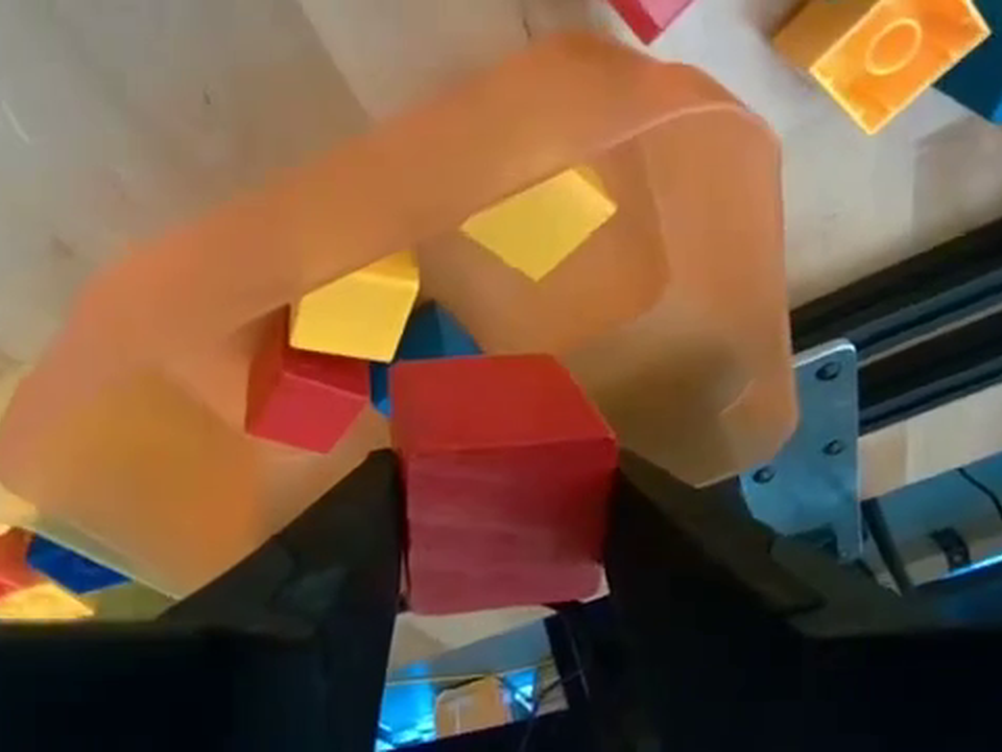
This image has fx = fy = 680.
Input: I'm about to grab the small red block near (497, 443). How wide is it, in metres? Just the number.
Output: 0.031
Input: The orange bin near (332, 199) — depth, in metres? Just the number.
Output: 0.169
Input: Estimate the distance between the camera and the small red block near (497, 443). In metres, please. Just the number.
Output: 0.093
